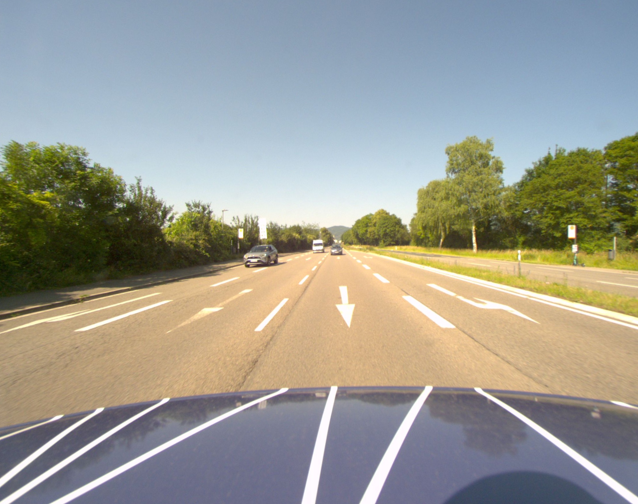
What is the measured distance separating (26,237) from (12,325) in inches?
179

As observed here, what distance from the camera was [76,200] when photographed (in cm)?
1254

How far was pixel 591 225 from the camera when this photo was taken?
29.2m

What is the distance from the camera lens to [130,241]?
624 inches

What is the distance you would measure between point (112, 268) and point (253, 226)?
2255 centimetres

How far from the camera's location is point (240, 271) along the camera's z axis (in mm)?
19222

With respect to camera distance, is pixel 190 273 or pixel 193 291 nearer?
pixel 193 291

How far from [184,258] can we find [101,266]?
22.6ft

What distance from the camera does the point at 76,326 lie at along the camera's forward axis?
6.82 m

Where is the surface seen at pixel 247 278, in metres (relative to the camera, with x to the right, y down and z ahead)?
(-3.73, 1.39, 15.11)

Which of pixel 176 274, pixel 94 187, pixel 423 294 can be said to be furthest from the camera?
pixel 176 274

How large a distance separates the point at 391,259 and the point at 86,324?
77.1 feet

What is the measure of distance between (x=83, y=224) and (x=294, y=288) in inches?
378

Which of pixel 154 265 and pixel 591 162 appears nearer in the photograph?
pixel 154 265

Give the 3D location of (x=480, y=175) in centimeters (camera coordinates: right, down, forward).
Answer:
(2412, -1137, 3997)

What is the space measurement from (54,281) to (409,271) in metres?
15.9

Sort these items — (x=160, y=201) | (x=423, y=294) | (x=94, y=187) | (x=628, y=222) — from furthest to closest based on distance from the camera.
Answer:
1. (x=628, y=222)
2. (x=160, y=201)
3. (x=94, y=187)
4. (x=423, y=294)

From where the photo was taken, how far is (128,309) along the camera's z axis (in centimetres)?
854

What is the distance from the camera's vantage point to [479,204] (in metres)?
37.4

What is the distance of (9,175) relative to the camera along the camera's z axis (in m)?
10.4

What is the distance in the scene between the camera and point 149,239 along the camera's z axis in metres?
17.2

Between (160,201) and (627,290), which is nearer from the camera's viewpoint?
(627,290)

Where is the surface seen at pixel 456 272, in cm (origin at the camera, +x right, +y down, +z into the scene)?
(677, 99, 1333)
